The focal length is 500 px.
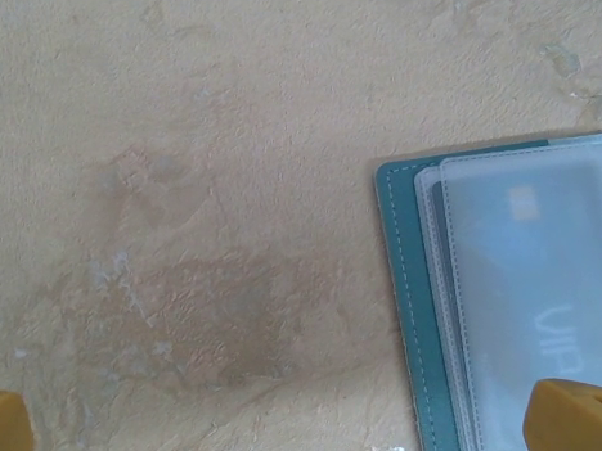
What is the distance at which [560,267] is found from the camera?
0.532 feet

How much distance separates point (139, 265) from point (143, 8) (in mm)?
92

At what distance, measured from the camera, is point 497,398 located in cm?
15.7

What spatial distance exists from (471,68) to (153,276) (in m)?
0.13

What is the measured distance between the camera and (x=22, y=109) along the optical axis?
6.65 inches

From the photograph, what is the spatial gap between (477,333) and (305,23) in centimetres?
11.9

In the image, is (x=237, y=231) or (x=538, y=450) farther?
(x=237, y=231)

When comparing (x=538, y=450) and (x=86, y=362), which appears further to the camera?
(x=86, y=362)

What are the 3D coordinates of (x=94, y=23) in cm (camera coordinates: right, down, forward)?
(-7.4, -7.2, 17.4)

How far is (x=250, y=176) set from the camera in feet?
0.56

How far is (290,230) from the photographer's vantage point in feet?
0.55

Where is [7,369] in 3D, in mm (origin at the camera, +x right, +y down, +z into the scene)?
(-97, 47, 158)

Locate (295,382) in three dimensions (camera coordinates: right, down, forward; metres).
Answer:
(-0.002, 0.051, 0.162)

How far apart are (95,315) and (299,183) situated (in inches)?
3.18

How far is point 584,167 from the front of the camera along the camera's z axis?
0.17 metres

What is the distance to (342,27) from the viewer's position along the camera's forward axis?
0.584 ft

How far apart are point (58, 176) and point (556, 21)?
18.3 cm

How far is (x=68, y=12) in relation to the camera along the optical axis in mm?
174

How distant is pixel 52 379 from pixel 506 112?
17.7cm

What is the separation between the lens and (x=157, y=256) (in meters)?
0.17
